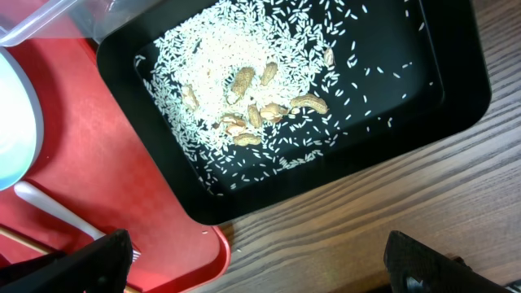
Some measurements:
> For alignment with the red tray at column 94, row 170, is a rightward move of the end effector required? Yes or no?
No.
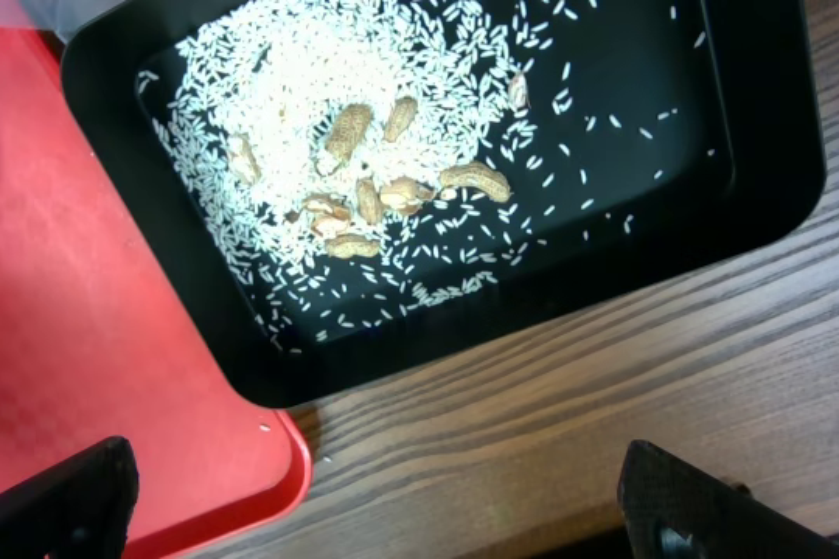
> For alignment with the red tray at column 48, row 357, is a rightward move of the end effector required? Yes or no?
No.
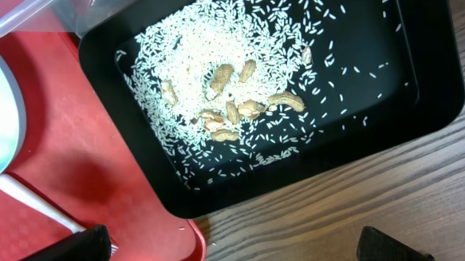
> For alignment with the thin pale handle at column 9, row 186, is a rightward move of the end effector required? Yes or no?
No.
